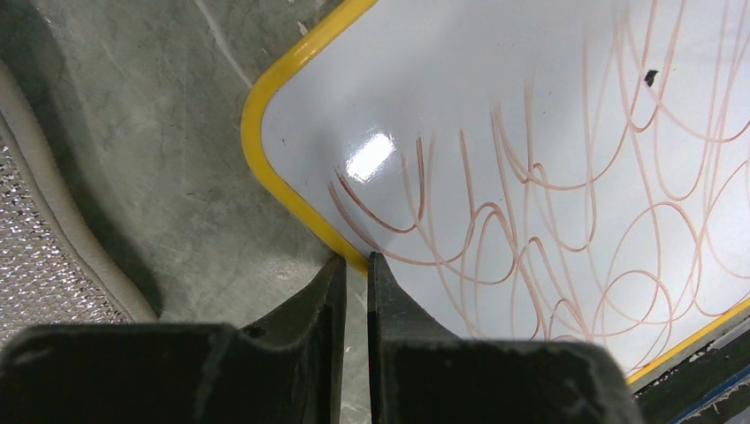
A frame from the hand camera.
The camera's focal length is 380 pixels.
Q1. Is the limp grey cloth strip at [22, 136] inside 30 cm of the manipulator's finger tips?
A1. yes

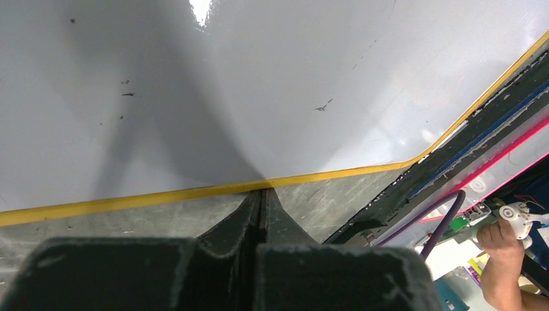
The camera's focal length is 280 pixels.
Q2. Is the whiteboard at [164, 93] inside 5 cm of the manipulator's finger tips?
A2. no

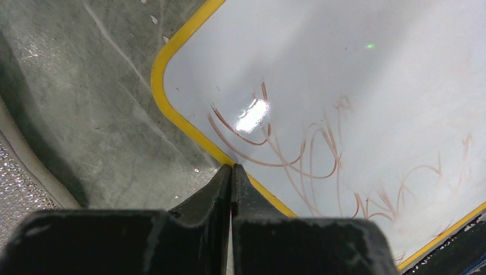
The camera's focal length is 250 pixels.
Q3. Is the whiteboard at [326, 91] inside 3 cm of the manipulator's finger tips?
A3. no

